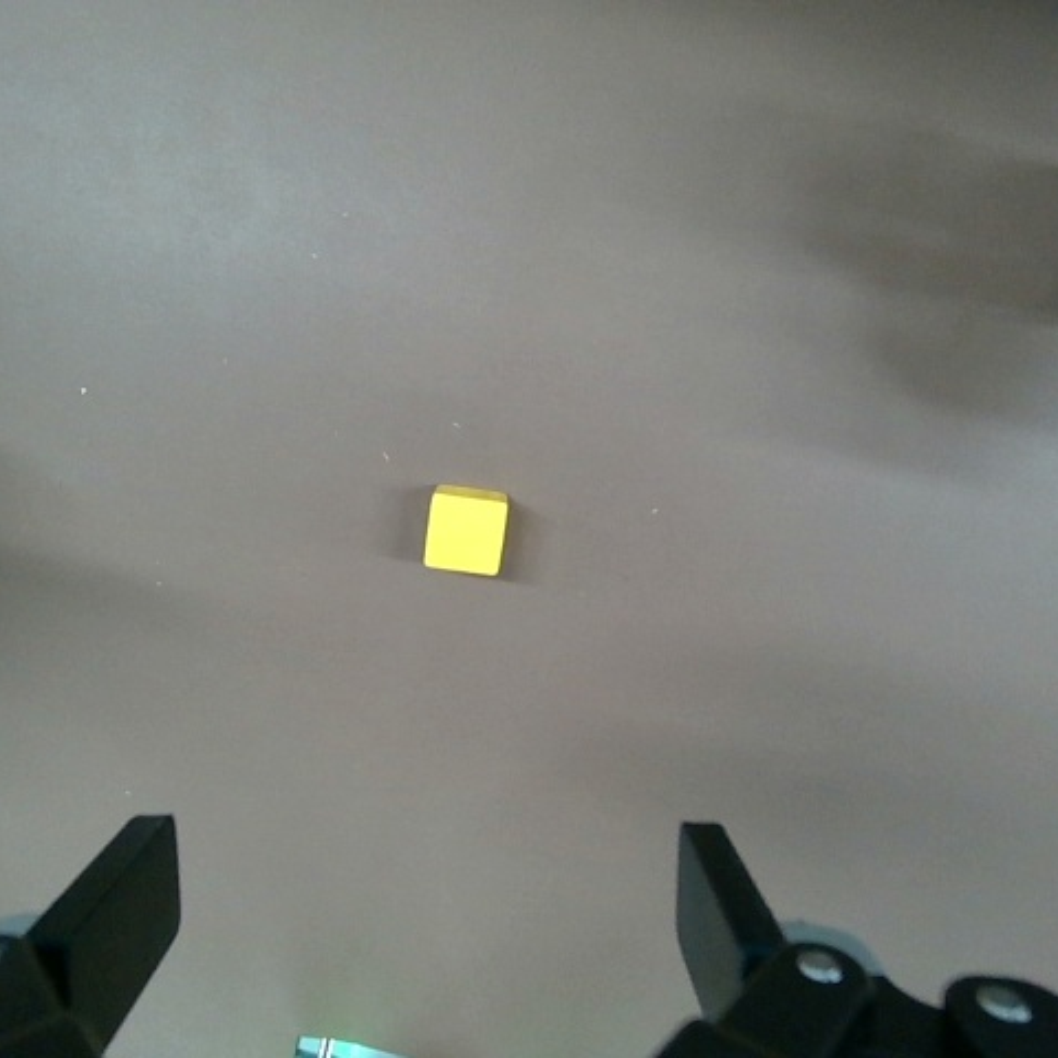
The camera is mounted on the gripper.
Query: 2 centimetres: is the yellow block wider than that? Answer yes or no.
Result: yes
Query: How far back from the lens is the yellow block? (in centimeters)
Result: 56.0 centimetres
